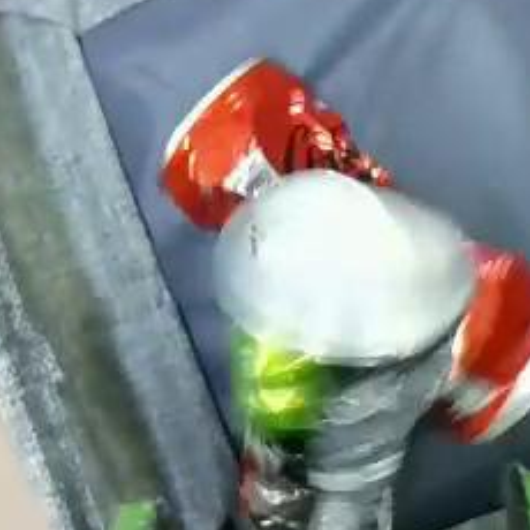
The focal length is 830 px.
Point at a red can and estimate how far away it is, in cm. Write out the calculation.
Position in the image: (259, 139)
Edge pixels: (207, 228), (328, 108)
Apparent size = √((328 − 207)² + (228 − 108)²) = 170 px
Real size ≈ 4.9 cm
Depth = focal length × real size ÷ apparent size = 830 × 4.9 ÷ 170 = 23.9 cm
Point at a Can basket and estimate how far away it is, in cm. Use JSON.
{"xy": [3, 342], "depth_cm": 20.9}
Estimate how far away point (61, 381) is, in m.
0.23
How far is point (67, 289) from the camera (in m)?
0.26
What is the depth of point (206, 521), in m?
0.27
